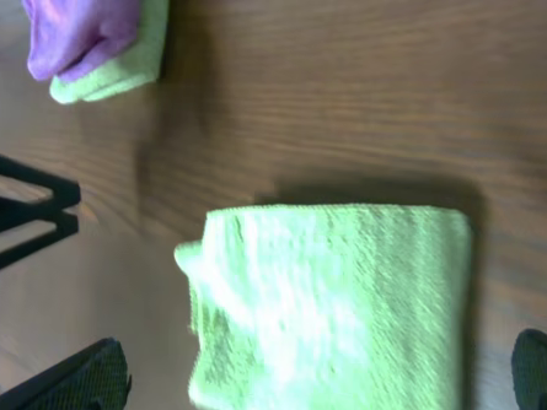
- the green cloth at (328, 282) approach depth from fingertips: 8.4 centimeters
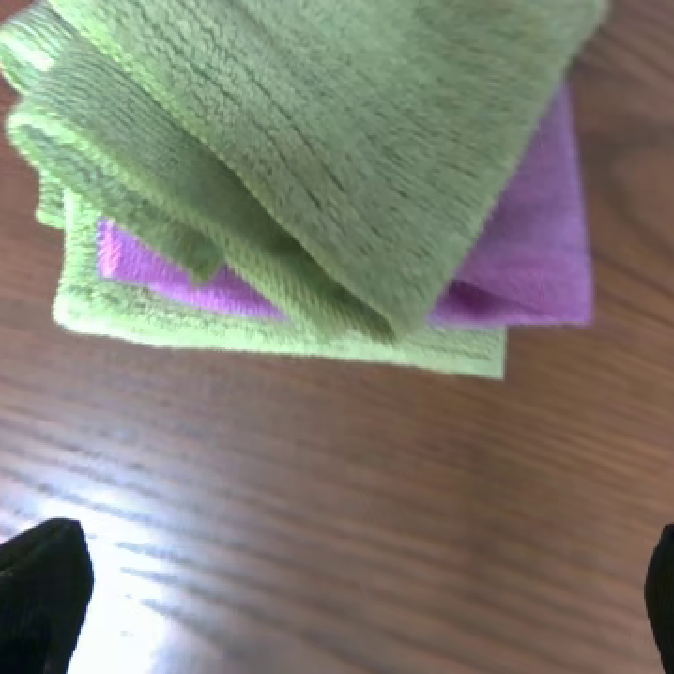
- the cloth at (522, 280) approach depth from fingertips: 11.4 centimeters
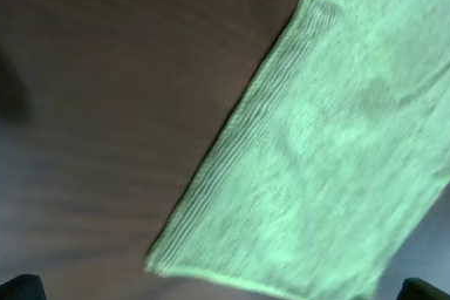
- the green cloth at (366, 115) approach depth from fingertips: 16.7 centimeters
